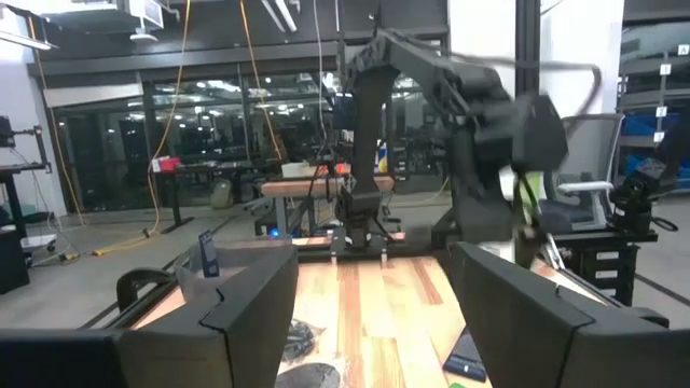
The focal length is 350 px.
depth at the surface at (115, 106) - 4.29 meters
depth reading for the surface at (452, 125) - 0.40 meters
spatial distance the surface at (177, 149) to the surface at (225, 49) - 1.36 meters
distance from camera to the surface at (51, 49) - 4.14 meters
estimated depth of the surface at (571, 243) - 0.74 meters
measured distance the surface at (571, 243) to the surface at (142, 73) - 4.82 meters
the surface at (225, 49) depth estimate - 4.04 meters
